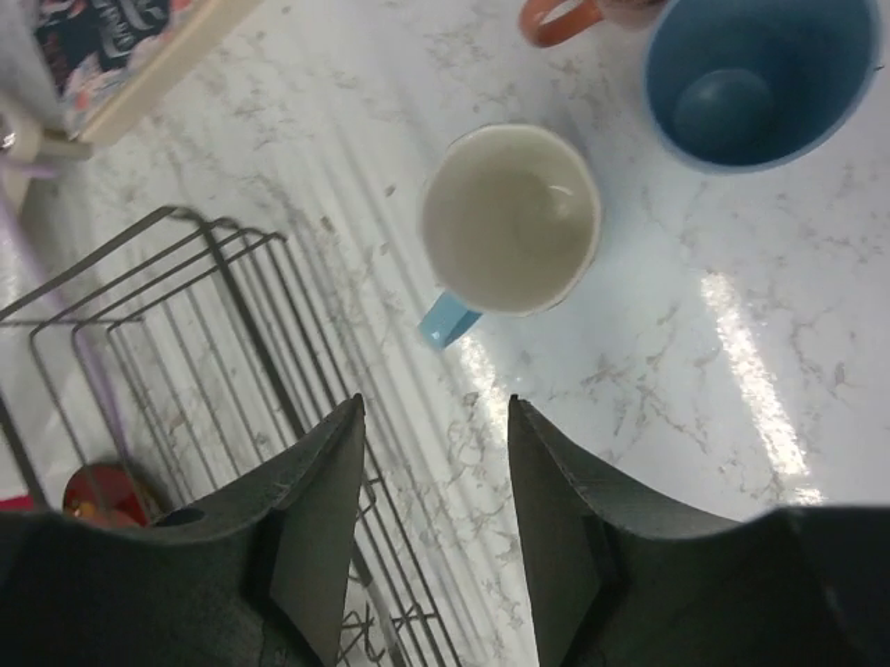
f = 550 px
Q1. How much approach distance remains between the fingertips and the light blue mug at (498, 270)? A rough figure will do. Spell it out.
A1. Four inches.

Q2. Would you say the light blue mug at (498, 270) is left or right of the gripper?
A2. Right.

